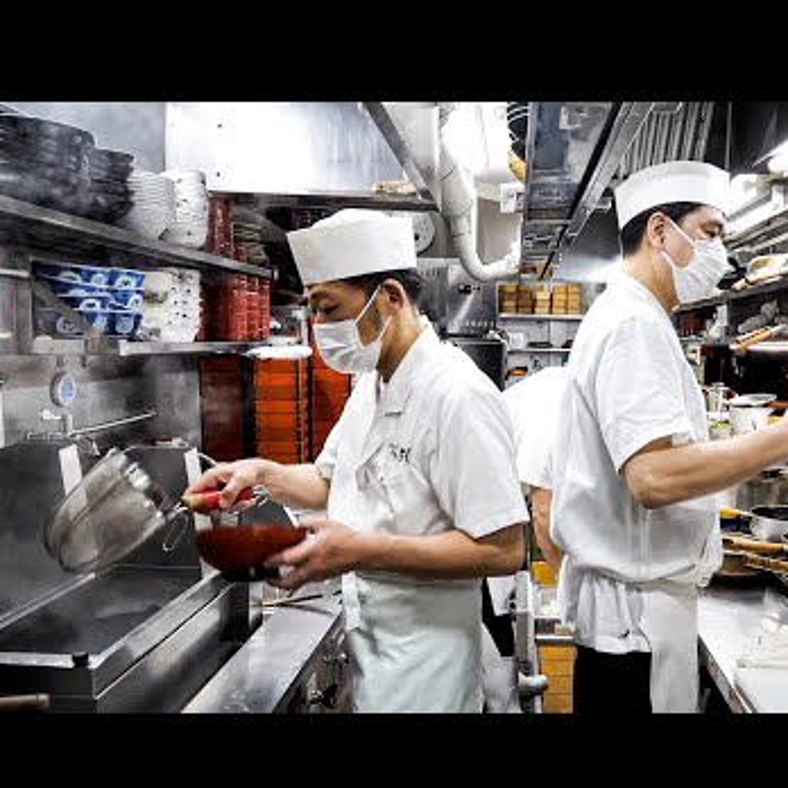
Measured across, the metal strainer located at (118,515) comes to 0.16 metres.
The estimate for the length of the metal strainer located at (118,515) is 0.37 metres.
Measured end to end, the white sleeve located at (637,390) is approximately 0.25 metres.
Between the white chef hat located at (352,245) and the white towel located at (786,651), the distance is 1.07 metres.
